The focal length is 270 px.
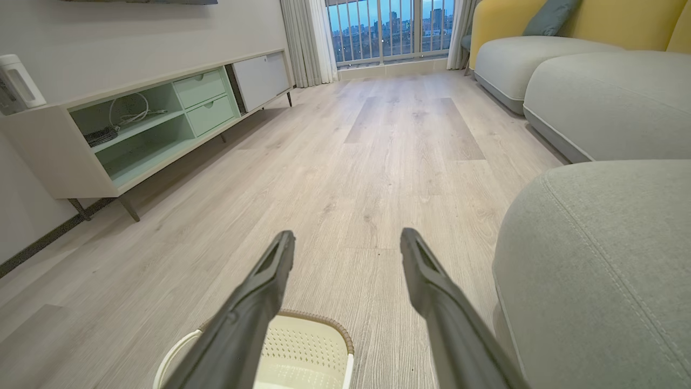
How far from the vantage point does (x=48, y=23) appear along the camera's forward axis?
3.595 ft

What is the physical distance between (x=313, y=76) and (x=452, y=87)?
6.502 ft

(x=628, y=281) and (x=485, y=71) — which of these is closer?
(x=628, y=281)

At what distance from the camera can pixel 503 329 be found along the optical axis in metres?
0.565

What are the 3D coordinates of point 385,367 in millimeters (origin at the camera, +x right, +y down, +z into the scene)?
(83, 354, 547)

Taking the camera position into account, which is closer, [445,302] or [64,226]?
[445,302]

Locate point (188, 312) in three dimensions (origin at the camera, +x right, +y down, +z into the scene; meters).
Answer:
(-0.430, 0.325, 0.733)

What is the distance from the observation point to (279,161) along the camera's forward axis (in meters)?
1.592

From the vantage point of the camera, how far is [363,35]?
146.64 inches

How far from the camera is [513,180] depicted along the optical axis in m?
1.061

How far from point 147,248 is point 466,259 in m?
1.136

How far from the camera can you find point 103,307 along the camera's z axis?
0.792 metres

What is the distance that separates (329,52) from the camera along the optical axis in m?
3.633

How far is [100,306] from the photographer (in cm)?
79.9

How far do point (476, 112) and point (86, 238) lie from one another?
2.299 metres

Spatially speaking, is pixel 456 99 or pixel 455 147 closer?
pixel 455 147

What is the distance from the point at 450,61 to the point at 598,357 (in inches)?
150.20
